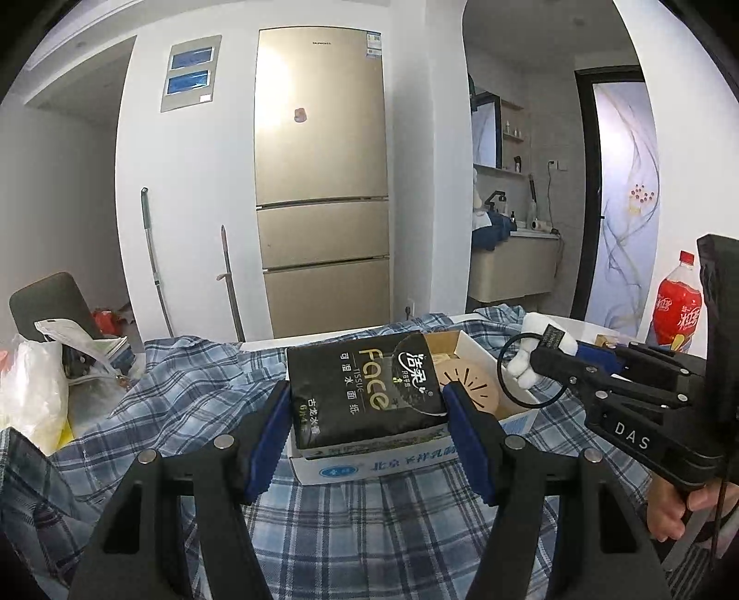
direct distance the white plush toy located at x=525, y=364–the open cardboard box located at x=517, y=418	95 mm
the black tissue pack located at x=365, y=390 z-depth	113 mm
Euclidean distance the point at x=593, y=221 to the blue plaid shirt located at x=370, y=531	2168 mm
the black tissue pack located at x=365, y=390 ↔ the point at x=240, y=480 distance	64 mm
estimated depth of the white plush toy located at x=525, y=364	171 mm
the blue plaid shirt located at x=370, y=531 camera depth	166 mm
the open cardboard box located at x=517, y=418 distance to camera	231 mm
